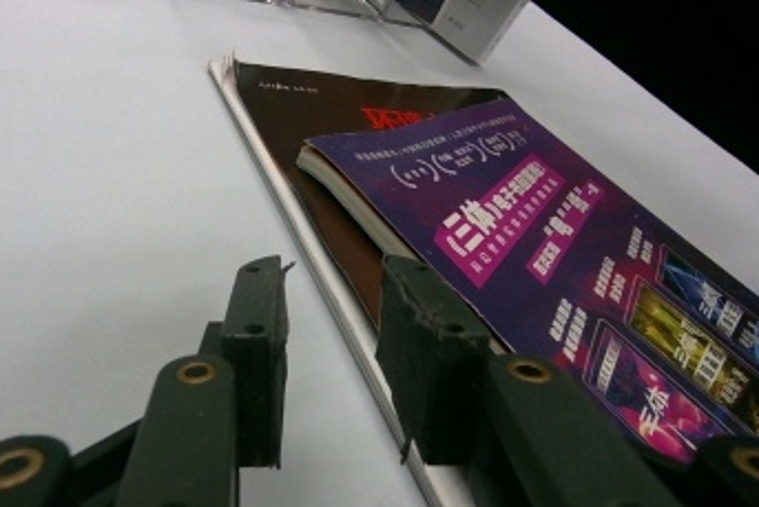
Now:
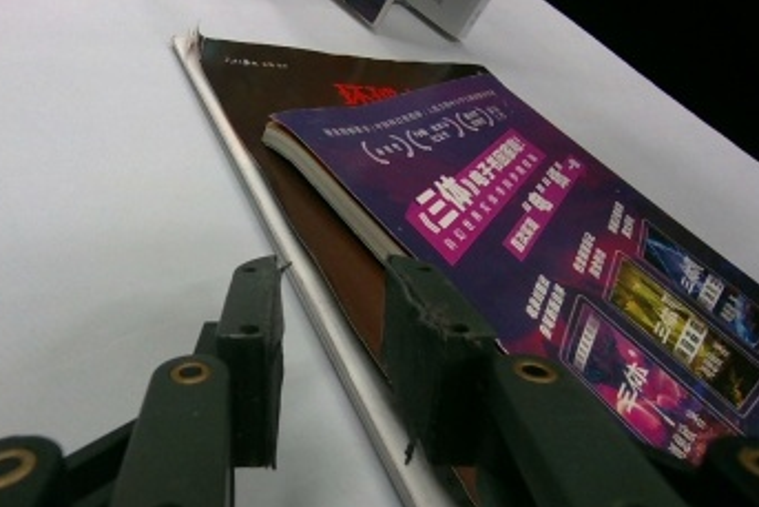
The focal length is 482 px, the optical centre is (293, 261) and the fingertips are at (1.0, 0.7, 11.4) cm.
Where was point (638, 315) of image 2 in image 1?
[658, 340]
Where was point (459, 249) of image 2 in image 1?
[484, 272]
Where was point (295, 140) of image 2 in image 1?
[329, 164]
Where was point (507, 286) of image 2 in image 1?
[531, 309]
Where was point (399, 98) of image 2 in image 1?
[424, 122]
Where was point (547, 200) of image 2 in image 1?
[568, 224]
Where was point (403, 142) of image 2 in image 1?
[430, 167]
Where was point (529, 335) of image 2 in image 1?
[553, 356]
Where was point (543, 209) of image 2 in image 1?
[564, 233]
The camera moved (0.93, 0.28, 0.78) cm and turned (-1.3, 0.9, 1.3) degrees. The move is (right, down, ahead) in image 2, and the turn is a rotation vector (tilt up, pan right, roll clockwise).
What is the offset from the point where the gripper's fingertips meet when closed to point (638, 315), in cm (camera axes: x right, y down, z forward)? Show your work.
In image 1: (658, 340)
Lens distortion: small
Without the rotation = (658, 340) rotated by (1.3, -0.9, -1.3) degrees = (647, 320)
Shift in x = 647 - 638 = 9 px, too small to triangulate
Depth ~ 18.5 cm
Right of the camera ~ 13.4 cm
Down from the camera ~ 2.1 cm
Offset = (right, down, depth) - fingertips = (13.4, 2.1, 18.5) - (1.0, 0.7, 11.4) = (12.4, 1.4, 7.1) cm
Between the fingers? no
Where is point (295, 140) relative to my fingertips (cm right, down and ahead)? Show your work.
In image 1: (329, 164)
Lens distortion: small
Without the rotation = (329, 164) rotated by (1.3, -0.9, -1.3) degrees = (319, 152)
Shift in x = 319 - 295 = 24 px
Pixels from centre = 319 - 293 = 26 px
Depth = (focal length * move right - pixels from centre * move ahead) / shift = (482 * 0.93 - 26 * 0.78) / 24 = (448.26 - 20.28) / 24 = 427.98 / 24 = 17.8 cm
Right of the camera = (x - centre x) * depth / focal length = (295 - 293) * 17.8 / 482 = 0.1 cm
Down from the camera = (y - centre y) * depth / focal length = (140 - 261) * 17.8 / 482 = -4.5 cm
Offset = (right, down, depth) - fingertips = (0.1, -4.5, 17.8) - (1.0, 0.7, 11.4) = (-0.9, -5.2, 6.4) cm
Between the fingers? no
